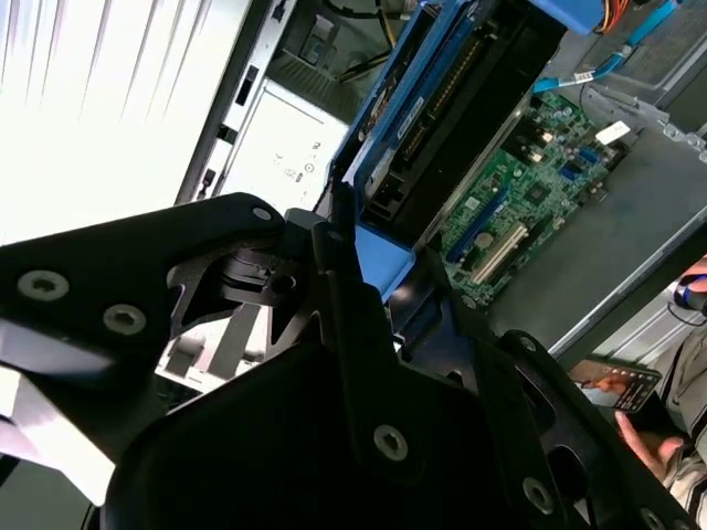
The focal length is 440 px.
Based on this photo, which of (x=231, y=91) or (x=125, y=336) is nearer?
(x=125, y=336)

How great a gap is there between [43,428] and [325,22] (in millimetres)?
272

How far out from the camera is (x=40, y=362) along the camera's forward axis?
0.204 feet

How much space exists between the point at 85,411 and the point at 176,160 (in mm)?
275

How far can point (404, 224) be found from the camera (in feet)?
0.45

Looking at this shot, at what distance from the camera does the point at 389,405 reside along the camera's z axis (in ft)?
0.23

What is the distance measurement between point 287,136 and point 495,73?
207 mm

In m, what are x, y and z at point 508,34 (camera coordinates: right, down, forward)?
(0.042, -0.061, 0.116)

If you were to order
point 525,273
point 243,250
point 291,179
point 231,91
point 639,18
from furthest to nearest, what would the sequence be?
point 525,273
point 639,18
point 291,179
point 231,91
point 243,250

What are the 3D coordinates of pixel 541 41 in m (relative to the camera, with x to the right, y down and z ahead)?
(0.050, -0.059, 0.115)

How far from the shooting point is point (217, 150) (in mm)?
302

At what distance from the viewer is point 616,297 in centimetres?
35.1

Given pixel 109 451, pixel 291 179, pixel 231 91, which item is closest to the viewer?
pixel 109 451

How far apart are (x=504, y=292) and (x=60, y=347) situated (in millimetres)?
520

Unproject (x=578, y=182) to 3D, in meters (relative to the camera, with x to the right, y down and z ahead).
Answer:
(0.239, -0.084, 0.458)

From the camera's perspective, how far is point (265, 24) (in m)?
0.26

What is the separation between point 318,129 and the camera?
0.30 meters

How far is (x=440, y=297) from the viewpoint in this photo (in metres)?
0.13

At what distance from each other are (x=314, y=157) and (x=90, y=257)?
0.25 meters

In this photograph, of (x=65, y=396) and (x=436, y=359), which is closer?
(x=65, y=396)

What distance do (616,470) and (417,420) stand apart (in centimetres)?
4.8

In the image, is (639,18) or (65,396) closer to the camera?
(65,396)

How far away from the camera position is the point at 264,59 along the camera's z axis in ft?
0.89
